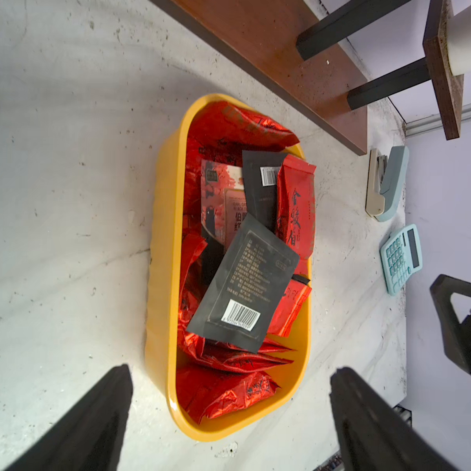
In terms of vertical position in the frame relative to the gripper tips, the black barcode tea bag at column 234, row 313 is further up.
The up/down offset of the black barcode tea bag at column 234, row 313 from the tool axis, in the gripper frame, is 0.054 m down.
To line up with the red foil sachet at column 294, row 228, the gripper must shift right.
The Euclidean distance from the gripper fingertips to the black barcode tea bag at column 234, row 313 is 0.106 m.
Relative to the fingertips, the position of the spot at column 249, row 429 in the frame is lower.
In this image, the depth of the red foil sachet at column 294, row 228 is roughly 0.243 m.
